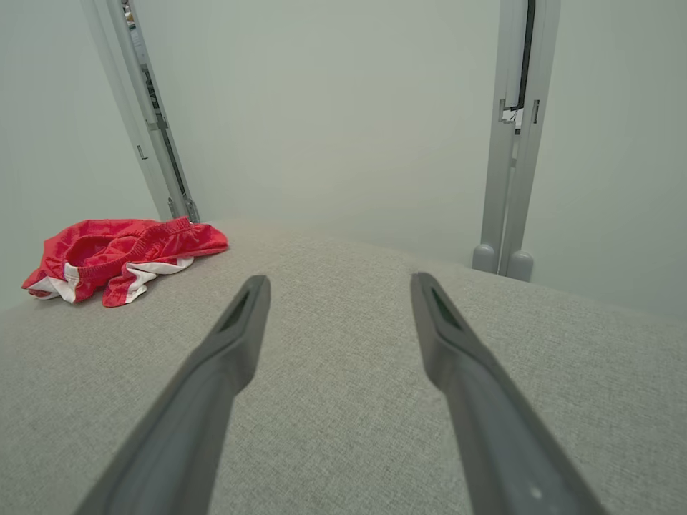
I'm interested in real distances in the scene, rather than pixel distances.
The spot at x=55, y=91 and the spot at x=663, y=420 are 1076mm apart.
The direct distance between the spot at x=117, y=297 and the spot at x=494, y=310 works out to 412mm.
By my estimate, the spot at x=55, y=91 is 722mm from the camera.
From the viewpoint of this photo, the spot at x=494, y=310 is 332mm away.
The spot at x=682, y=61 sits 446mm from the camera.
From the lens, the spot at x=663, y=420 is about 220mm away.
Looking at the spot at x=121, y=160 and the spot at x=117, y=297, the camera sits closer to the spot at x=117, y=297.
